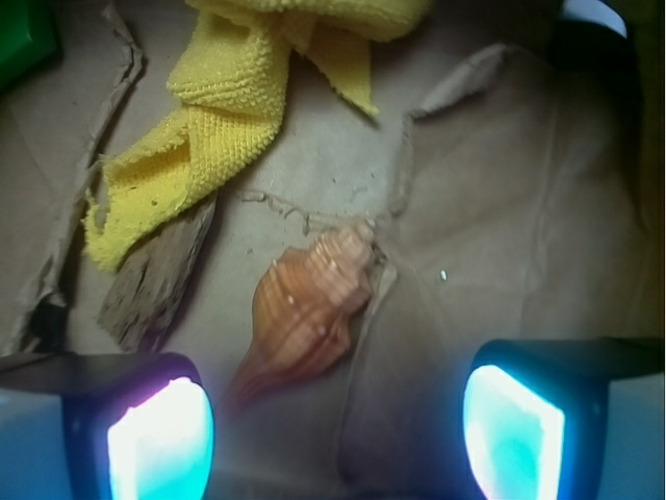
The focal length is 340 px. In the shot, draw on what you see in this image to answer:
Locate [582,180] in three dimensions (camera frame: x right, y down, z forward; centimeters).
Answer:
(8.5, -2.4, 10.4)

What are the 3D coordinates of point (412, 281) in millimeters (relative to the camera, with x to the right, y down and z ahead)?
(32, 9, 114)

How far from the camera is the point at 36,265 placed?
11.5cm

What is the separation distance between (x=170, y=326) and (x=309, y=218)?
6.0 centimetres

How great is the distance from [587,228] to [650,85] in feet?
0.154

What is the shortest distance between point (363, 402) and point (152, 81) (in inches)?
5.16

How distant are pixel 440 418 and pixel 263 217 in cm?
8.9

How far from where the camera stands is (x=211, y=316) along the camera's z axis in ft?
0.380

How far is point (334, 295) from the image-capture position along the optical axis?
93mm

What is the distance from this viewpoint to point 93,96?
0.115 meters

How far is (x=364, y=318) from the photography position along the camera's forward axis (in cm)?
10.5

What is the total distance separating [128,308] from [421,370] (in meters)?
0.096

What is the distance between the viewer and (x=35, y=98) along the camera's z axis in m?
0.116

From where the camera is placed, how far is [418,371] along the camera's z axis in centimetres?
11.1

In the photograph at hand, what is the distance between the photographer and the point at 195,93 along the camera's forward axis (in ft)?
0.321

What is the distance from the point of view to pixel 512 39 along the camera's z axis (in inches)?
4.10

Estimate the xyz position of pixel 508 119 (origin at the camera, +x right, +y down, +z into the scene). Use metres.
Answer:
(0.061, -0.043, 0.106)
